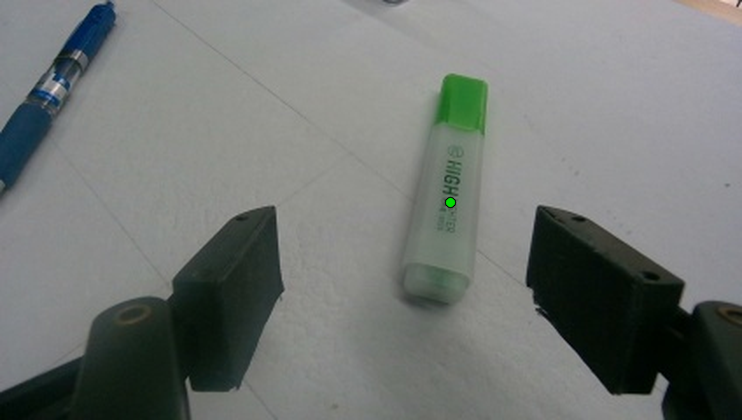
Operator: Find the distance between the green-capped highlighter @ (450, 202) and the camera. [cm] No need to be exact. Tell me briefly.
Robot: 15 cm from the camera.
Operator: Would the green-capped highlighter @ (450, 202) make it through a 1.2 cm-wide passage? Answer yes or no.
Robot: no
